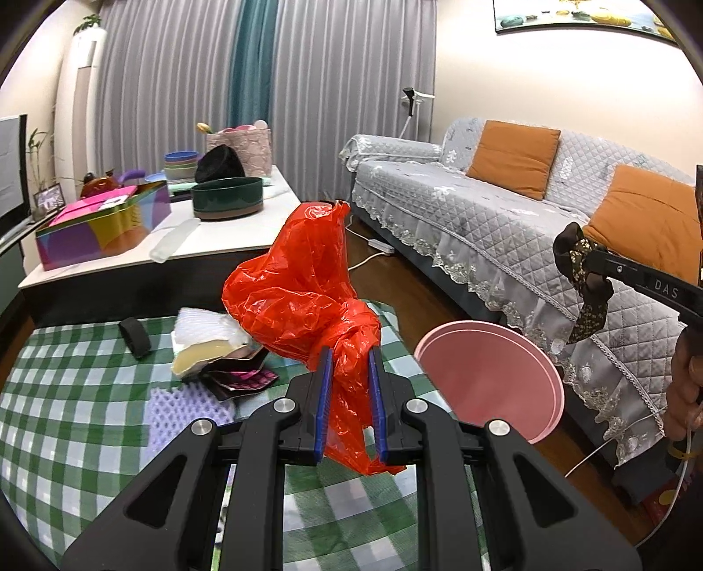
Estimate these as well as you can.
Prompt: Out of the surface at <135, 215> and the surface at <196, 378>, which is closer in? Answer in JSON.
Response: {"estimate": "surface at <196, 378>"}

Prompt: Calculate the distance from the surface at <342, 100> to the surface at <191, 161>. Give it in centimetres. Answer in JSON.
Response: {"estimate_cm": 166.5}

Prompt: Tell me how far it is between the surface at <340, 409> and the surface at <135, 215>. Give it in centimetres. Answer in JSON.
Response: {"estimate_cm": 42.7}

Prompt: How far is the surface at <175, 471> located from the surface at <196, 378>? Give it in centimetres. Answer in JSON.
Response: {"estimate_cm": 24.0}

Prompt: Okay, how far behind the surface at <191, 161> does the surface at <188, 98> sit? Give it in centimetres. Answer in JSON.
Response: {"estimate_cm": 71.8}

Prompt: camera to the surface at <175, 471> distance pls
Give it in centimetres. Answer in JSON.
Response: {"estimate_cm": 4.5}

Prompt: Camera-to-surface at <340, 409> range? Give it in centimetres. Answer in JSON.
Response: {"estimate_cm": 11.3}

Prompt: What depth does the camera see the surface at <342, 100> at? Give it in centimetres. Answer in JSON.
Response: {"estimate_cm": 183.3}

